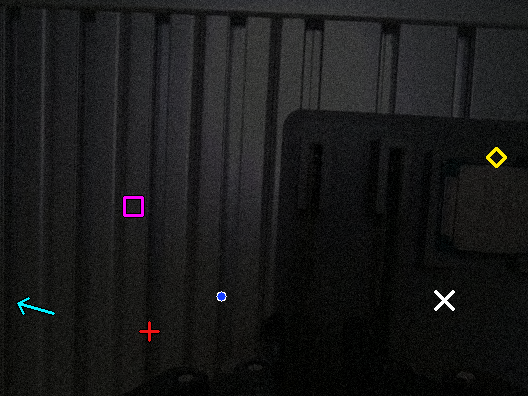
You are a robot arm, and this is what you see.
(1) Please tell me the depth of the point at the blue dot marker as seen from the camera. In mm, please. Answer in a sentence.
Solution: The camera is 223 millimeters from the point at the blue dot marker.
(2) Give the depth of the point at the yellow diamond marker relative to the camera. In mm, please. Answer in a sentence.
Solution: It's about 201 millimeters away.
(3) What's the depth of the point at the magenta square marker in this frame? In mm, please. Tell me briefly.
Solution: Maybe 223 millimeters.
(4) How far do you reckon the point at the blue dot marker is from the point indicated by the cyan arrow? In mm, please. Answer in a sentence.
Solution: It's about 113 millimeters.
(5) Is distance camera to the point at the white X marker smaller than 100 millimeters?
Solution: nope
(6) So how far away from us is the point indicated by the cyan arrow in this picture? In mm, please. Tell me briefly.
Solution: Approximately 228 millimeters.
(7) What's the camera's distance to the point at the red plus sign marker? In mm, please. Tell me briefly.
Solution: 225 millimeters or so.
